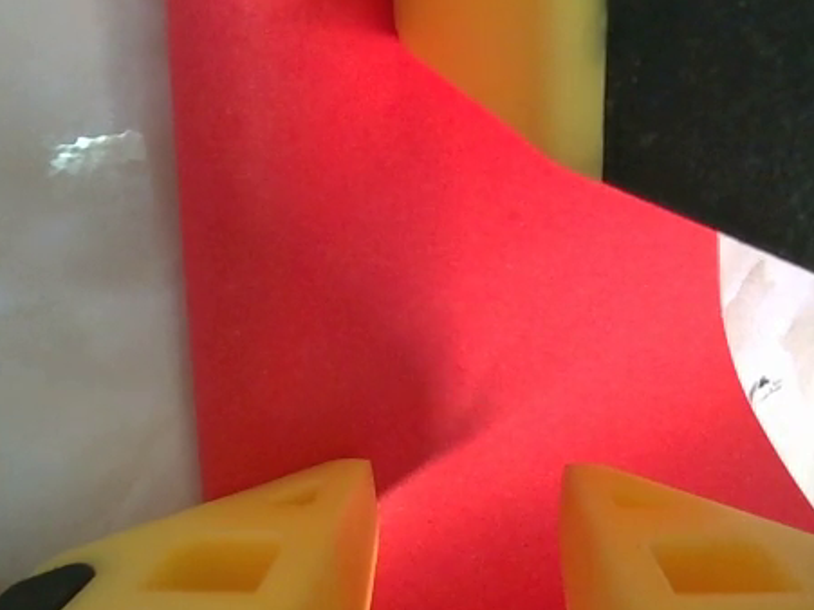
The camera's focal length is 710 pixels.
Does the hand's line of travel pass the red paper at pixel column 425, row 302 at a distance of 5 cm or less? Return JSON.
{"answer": true}
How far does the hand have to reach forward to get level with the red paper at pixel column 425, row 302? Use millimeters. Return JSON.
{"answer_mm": 15}
